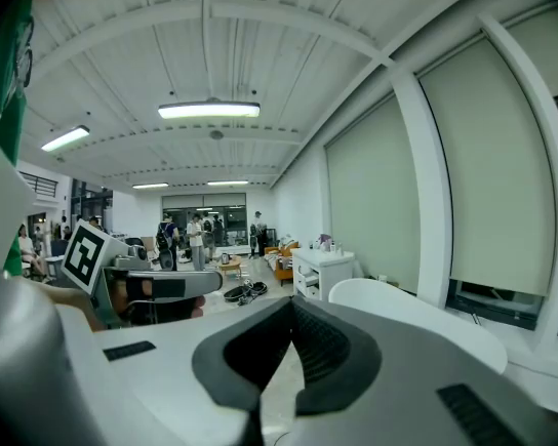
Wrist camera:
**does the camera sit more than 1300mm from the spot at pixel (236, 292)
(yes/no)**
Yes

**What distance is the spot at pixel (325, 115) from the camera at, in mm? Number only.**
1820

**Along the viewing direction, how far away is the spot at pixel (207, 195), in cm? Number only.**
467.0

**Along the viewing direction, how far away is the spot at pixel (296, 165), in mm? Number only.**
3451

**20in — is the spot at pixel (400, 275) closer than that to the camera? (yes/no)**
No

